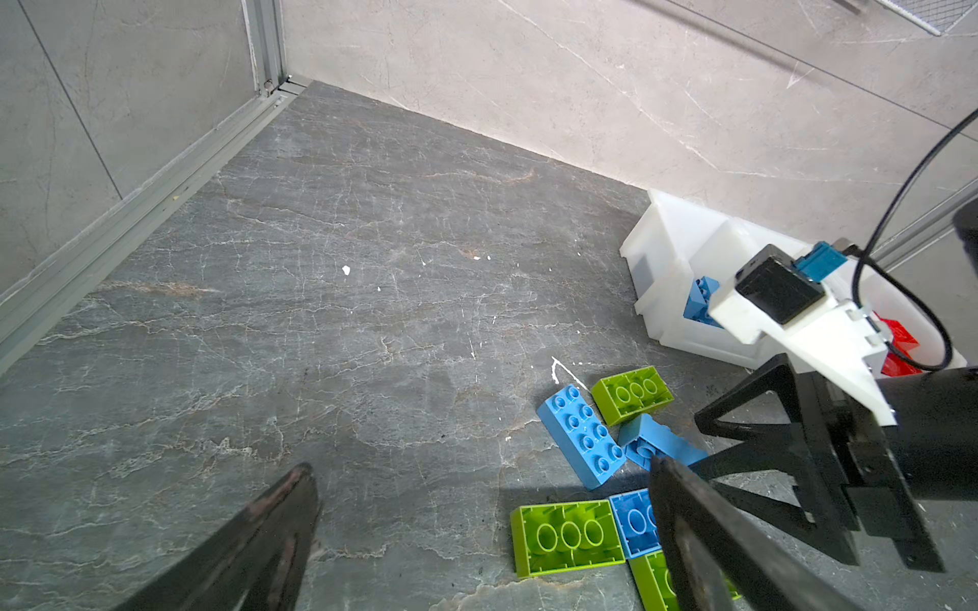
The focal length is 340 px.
In this shot, the vertical image direction of the blue brick at (x=596, y=456) with respect to the small green lego at (x=653, y=580) is up.
To get to the spot where the green brick at (x=565, y=535) is, the small green lego at (x=653, y=580) should go, by the camera's axes, 2 in left, 1 in up and 0 in forward.
